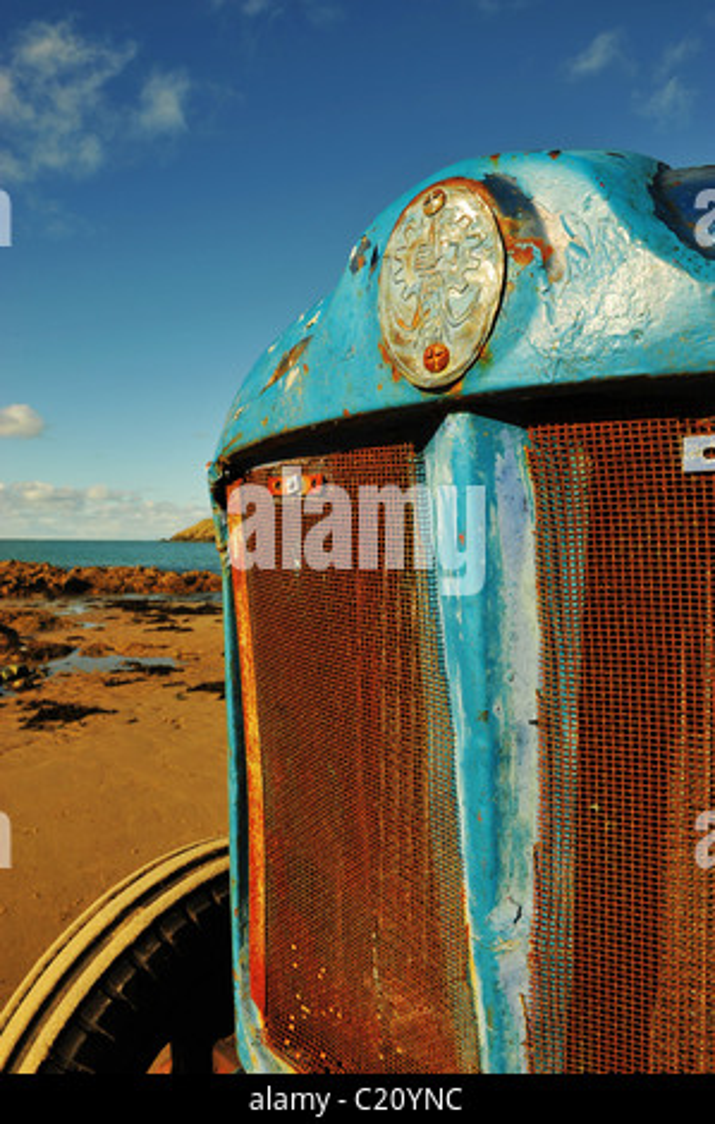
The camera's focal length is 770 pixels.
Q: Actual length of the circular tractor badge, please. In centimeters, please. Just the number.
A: 10.4
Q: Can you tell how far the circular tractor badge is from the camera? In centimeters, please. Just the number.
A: 38.4
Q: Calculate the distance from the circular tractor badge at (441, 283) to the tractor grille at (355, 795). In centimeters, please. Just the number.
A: 31.4
